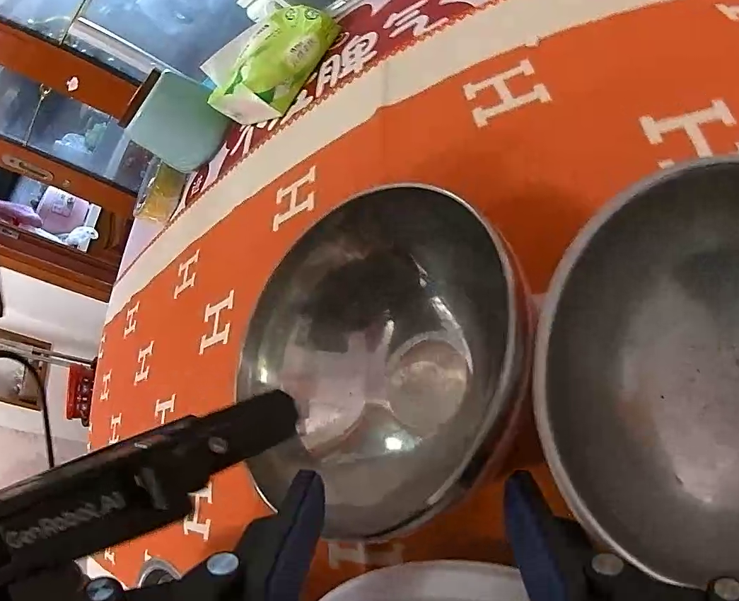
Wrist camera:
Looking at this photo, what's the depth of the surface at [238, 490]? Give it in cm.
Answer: 25.6
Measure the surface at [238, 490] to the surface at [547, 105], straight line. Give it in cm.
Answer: 29.6
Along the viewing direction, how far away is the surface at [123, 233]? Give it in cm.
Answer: 143.6
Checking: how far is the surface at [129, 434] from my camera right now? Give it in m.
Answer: 0.426
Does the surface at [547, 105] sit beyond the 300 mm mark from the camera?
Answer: no
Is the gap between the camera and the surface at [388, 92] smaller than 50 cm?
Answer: yes
